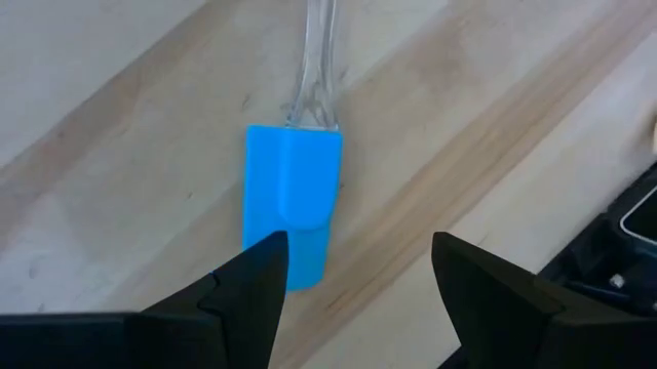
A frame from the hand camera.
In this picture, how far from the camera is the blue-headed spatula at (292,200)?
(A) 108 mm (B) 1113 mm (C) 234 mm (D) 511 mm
A

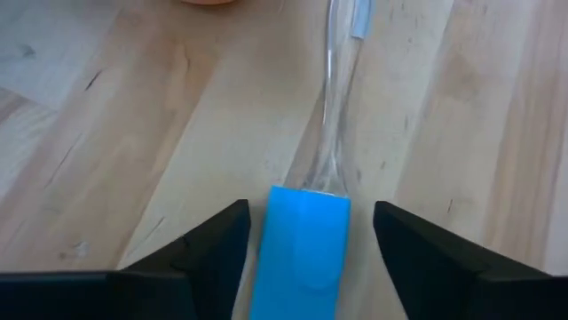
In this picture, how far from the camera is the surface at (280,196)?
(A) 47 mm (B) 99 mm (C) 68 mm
B

